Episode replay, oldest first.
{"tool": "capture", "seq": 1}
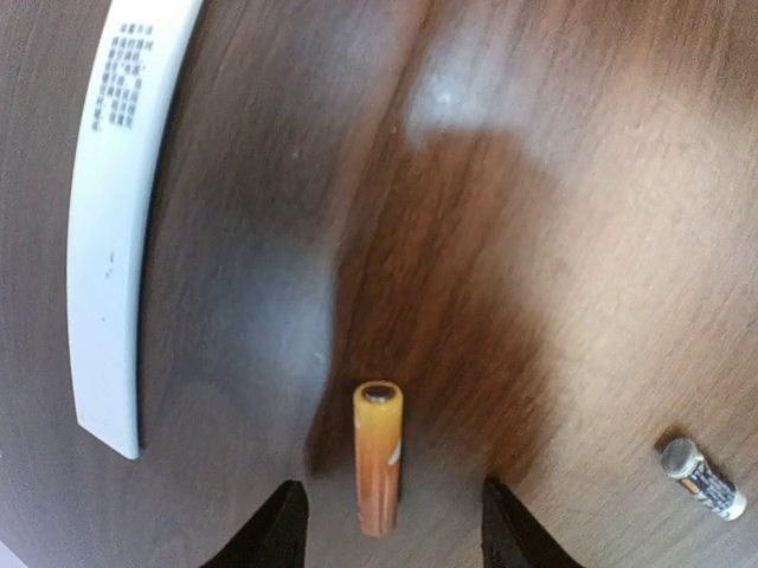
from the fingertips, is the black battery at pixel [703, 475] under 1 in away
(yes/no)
No
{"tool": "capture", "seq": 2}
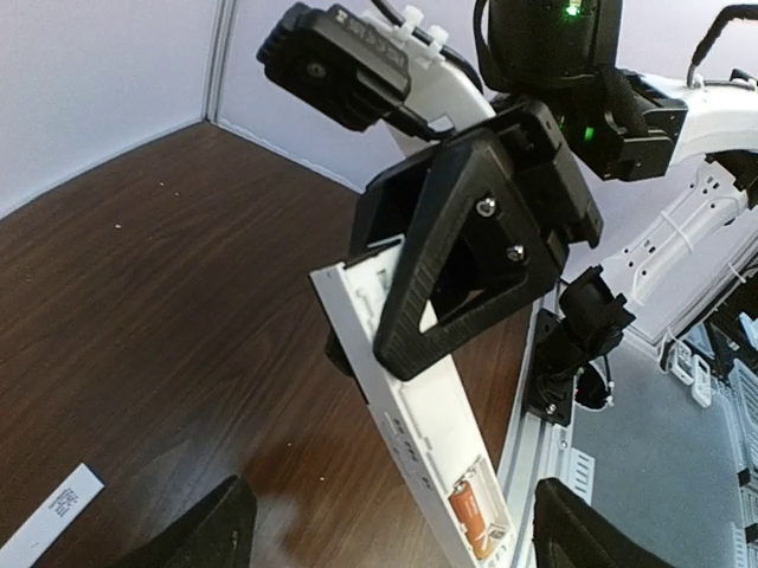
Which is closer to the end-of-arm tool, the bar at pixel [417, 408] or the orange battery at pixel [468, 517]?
the bar
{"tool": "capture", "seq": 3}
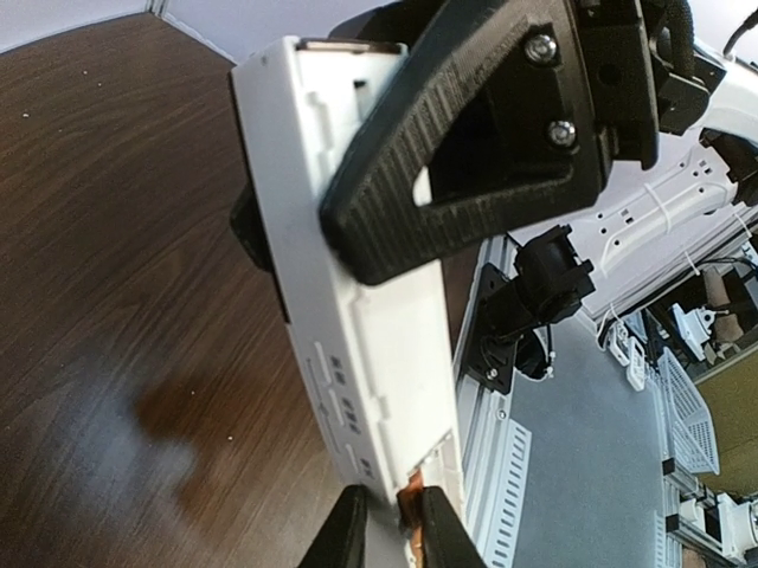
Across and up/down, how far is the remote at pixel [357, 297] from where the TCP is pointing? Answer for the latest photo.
That's 0.3 in to the left and 2.3 in up.
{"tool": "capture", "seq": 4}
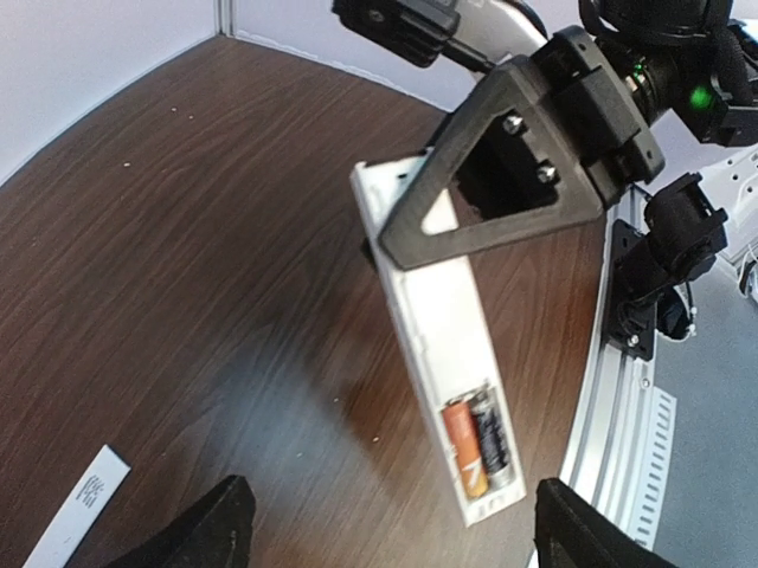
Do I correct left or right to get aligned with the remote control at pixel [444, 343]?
The answer is right.
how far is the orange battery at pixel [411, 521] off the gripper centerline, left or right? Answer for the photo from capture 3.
I'd say 0.2 in to the right.
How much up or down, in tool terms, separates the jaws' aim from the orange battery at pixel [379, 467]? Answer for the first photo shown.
Moving 0.6 in up aligns it.
